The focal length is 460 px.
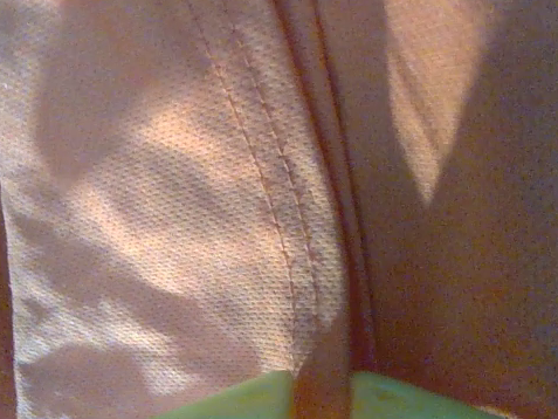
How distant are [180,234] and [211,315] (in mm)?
19

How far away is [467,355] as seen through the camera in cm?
8.3

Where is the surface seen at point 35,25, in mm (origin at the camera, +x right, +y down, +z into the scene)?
(-54, -41, 108)

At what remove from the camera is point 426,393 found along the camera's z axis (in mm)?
75

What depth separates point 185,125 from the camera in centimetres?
9.2

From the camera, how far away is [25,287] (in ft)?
0.406

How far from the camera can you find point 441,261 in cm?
8.1

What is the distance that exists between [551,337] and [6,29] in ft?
0.436

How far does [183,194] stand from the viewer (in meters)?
0.096

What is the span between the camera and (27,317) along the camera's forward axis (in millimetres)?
127

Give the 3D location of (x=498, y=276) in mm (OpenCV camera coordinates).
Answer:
(39, 12, 78)

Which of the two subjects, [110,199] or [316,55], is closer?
[316,55]

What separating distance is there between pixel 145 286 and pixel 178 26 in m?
0.058

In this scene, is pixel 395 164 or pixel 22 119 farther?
pixel 22 119

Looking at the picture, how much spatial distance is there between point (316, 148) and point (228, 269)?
32 mm

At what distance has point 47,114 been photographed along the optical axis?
10.8cm

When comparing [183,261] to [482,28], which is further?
[183,261]

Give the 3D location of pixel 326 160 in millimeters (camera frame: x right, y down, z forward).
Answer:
(9, -9, 87)

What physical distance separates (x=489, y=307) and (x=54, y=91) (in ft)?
0.335

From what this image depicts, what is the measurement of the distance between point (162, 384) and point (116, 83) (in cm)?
7.1

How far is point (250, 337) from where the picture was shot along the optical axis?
9.8 cm
